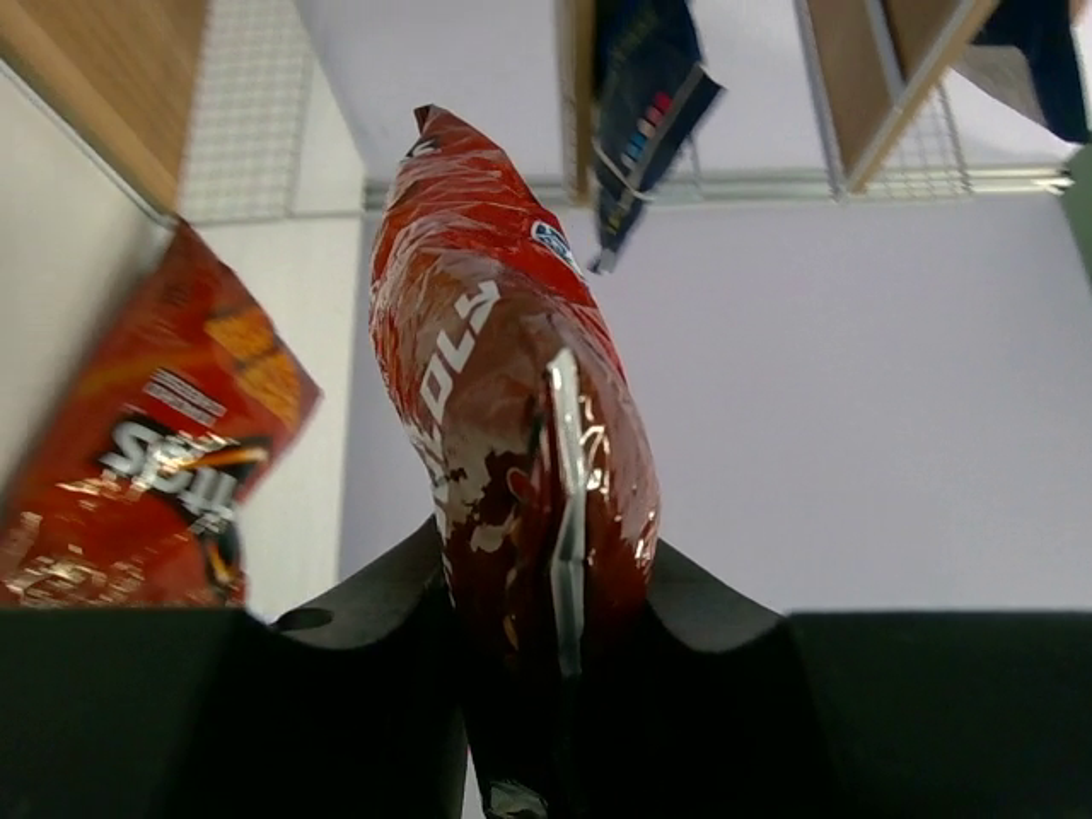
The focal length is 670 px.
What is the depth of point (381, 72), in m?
0.711
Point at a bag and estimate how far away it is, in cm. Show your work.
Location: (188, 405)
Edges: (63, 403), (262, 476)
Size in the image = √((262 - 63)² + (476 - 403)²) = 212 px
Real size ≈ 10.1 cm
Distance from the camera = focal length × real size / size in the image = 670 × 10.1 / 212 = 31.9 cm
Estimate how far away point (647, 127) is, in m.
0.264
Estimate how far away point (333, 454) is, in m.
0.700
